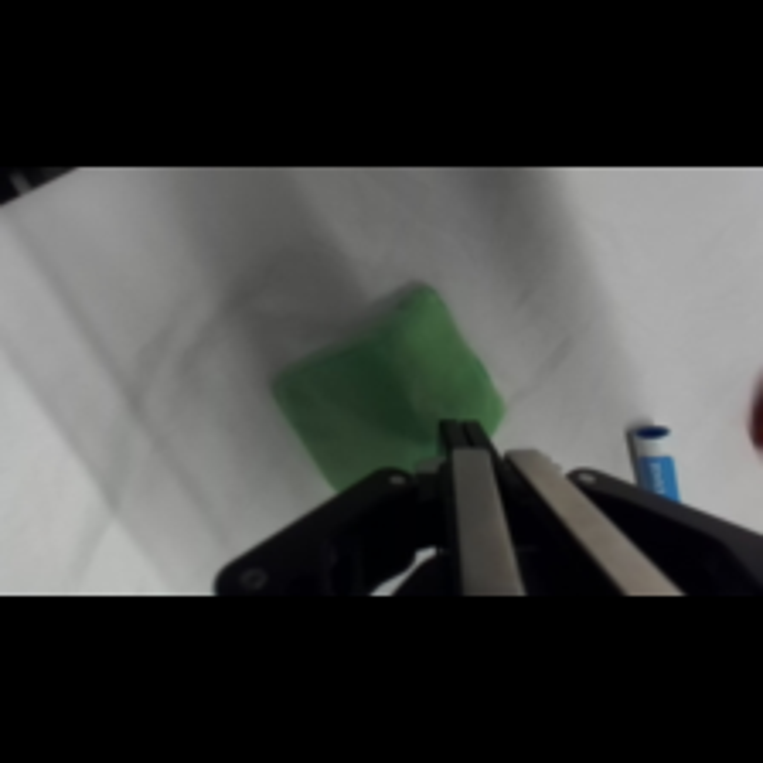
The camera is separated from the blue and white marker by 23 cm.
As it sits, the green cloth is 2 cm tall.
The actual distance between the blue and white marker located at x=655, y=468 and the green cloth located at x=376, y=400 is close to 16 cm.
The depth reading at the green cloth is 20 cm.
